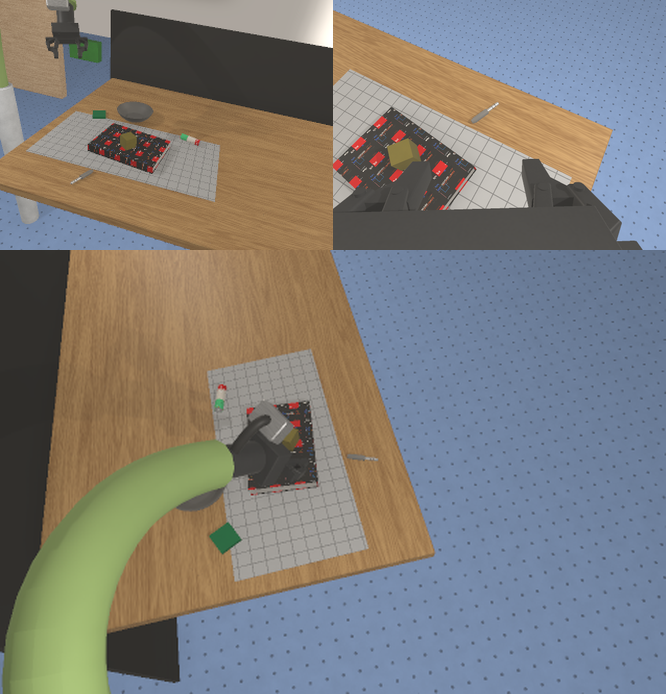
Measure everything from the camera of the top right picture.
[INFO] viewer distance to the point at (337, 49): 52.7 centimeters.
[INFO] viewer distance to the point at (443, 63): 49.4 centimeters.
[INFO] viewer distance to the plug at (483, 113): 42.0 centimeters.
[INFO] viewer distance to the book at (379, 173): 36.2 centimeters.
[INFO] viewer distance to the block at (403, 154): 33.7 centimeters.
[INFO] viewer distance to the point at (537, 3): 175.9 centimeters.
